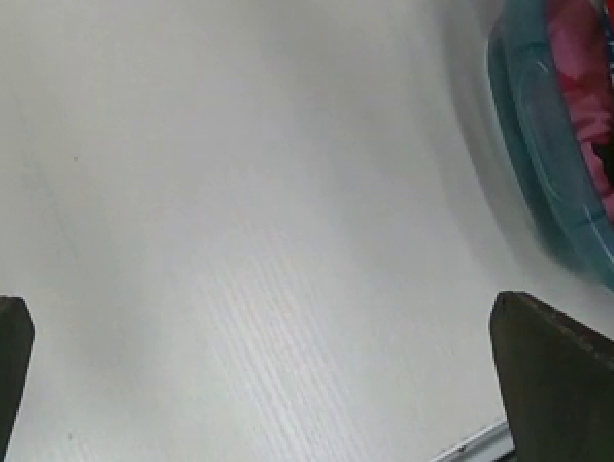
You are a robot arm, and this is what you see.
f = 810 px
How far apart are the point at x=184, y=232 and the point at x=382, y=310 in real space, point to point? 0.128 m
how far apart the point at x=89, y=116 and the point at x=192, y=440 0.182 m
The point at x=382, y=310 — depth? 0.483 m
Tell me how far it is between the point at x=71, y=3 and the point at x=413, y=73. 0.216 m
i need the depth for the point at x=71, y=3 0.438 m
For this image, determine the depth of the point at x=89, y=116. 0.432 m
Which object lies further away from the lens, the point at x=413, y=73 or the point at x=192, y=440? the point at x=413, y=73
